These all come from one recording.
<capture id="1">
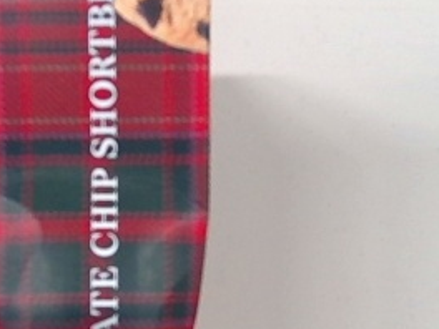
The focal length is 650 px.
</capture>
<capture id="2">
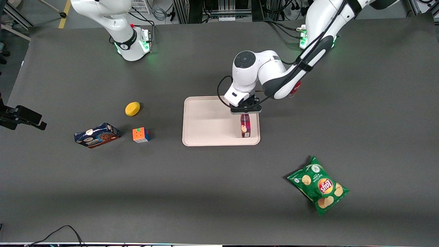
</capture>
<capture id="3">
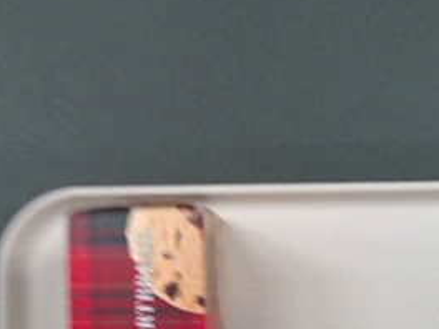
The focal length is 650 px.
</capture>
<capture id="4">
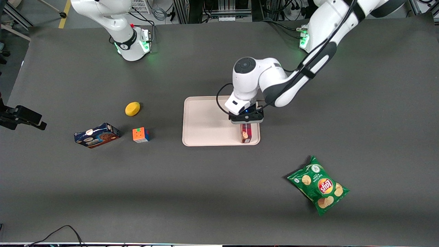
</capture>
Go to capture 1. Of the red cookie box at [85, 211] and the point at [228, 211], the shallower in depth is the red cookie box at [85, 211].
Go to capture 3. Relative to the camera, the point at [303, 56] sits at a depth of 26.7 centimeters.
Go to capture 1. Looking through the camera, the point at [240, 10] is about 24.0 centimeters away.
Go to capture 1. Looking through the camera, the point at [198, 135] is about 8.8 centimeters away.
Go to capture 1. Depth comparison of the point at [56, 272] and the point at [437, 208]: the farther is the point at [437, 208].
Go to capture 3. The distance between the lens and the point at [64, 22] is 26.6 centimeters.
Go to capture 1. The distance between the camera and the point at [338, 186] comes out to 23.9 centimeters.
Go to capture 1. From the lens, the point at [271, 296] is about 23.5 centimeters away.
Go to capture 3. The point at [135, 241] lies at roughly 15.7 centimeters from the camera.
